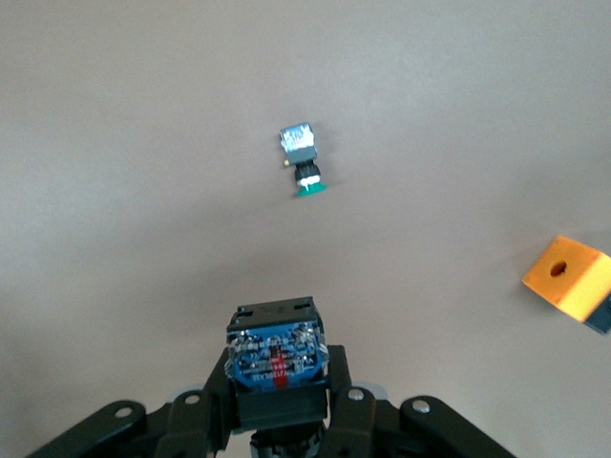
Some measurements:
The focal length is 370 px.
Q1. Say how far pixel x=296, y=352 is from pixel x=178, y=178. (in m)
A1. roughly 0.37 m

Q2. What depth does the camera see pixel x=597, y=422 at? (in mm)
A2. 504 mm or so.

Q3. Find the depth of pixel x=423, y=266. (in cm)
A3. Somewhere near 46 cm.

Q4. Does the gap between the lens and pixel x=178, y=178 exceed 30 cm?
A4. yes

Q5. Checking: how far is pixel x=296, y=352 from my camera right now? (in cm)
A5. Pixel x=296, y=352 sits about 13 cm away.

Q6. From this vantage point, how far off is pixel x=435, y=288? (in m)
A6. Around 0.47 m.

